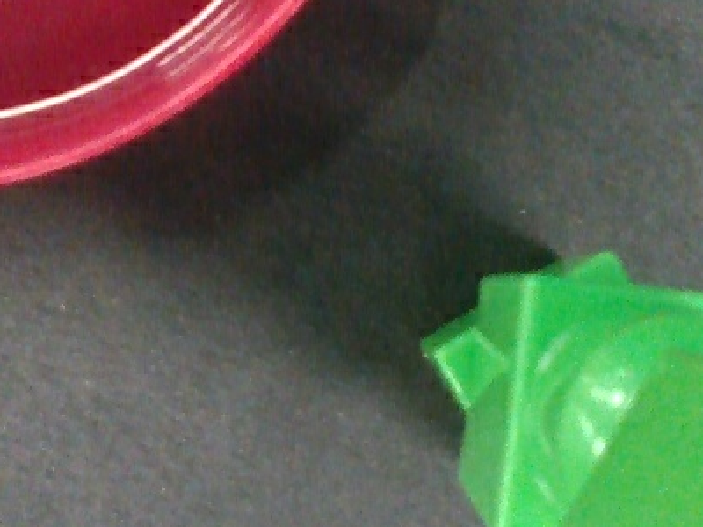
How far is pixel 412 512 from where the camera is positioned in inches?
7.68

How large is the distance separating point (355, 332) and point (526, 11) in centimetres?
6.6

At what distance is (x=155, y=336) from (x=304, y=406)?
0.100 feet

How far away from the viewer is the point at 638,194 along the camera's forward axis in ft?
0.640

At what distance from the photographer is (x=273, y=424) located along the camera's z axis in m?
0.195

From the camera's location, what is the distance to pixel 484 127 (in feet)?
0.641

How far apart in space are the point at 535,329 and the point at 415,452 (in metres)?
0.080

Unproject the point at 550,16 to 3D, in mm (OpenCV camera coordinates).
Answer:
(36, -45, 195)

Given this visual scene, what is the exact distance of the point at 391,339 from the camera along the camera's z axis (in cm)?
19.5

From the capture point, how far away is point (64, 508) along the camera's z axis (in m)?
0.196

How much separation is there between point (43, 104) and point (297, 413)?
0.072 metres

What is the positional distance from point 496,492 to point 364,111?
0.092 m

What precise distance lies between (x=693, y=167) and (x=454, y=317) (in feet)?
0.166

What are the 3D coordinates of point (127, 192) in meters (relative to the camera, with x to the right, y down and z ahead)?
(-0.041, -0.013, 0.196)

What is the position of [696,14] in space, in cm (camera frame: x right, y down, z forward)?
(6.2, -4.5, 19.5)

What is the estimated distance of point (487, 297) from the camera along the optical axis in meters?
0.152

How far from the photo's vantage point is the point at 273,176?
0.642 ft

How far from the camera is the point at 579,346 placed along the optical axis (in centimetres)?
11.5
